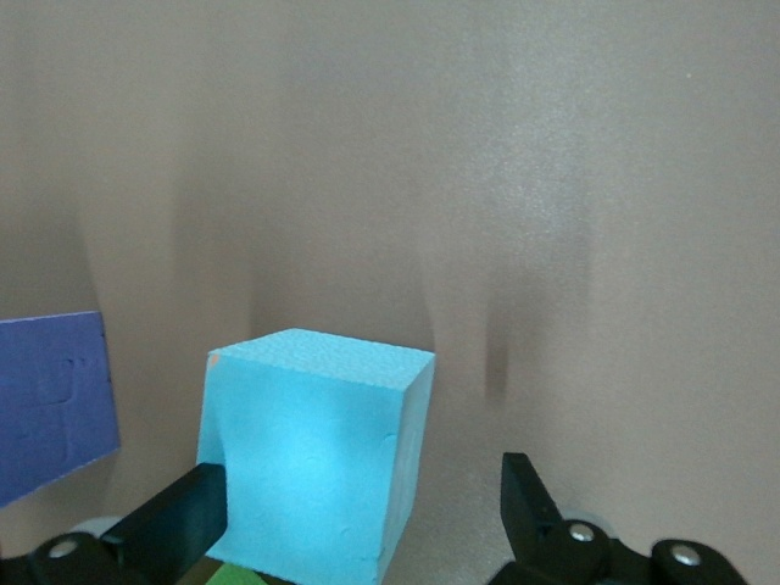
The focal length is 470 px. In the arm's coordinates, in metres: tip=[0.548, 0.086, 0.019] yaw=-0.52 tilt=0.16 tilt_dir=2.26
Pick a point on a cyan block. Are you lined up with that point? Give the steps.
Cyan block: at (312, 423)
Going straight down, the gripper lands at: (364, 476)
Gap right in the picture ≈ -0.007 m
Gap up in the picture ≈ 0.028 m
Picture right, in the arm's axes = (cos(yaw), sin(yaw)) = (cos(-0.52), sin(-0.52)) = (0.868, -0.497)
Picture up, in the arm's axes = (-sin(yaw), cos(yaw)) = (0.497, 0.868)
Move = gap right · picture right + gap up · picture up = -0.007 · (0.868, -0.497) + 0.028 · (0.497, 0.868) = (0.008, 0.028) m
Goal = tip + move = (0.548, 0.086) + (0.008, 0.028) = (0.556, 0.114) m
Length of the move = √(0.008² + 0.028²) = 0.029 m
Lined up (within 0.02 m)? 0.029 ≥ 0.02, so no
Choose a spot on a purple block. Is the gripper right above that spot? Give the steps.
Purple block: at (57, 417)
Going straight down, the gripper lands at: (364, 476)
Gap right in the picture ≈ -0.120 m
Gap up in the picture ≈ 0.018 m
Picture right, in the arm's axes = (cos(yaw), sin(yaw)) = (cos(-0.52), sin(-0.52)) = (0.868, -0.497)
Picture up, in the arm's axes = (-sin(yaw), cos(yaw)) = (0.497, 0.868)
Move = gap right · picture right + gap up · picture up = -0.120 · (0.868, -0.497) + 0.018 · (0.497, 0.868) = (-0.095, 0.075) m
Goal = tip + move = (0.548, 0.086) + (-0.095, 0.075) = (0.453, 0.161) m
Length of the move = √((-0.095)² + 0.075²) = 0.121 m
Lined up (within 0.02 m)? 0.121 ≥ 0.02, so no
